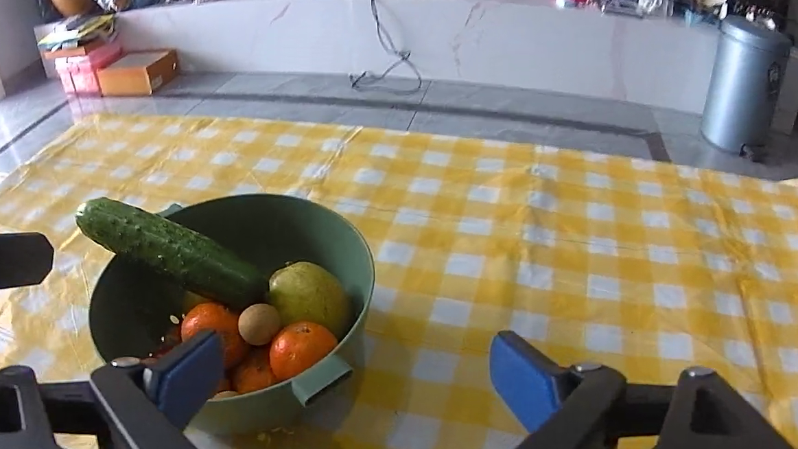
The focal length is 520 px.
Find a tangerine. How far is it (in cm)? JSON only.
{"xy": [302, 342], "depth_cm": 29.8}
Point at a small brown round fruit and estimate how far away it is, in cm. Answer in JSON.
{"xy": [261, 321], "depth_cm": 31.3}
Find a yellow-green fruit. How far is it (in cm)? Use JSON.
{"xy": [302, 290], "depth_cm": 34.0}
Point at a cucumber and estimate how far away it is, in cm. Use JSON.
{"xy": [161, 244], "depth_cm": 32.8}
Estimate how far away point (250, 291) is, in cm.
32.4
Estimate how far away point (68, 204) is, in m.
0.570
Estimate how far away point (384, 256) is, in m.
0.460
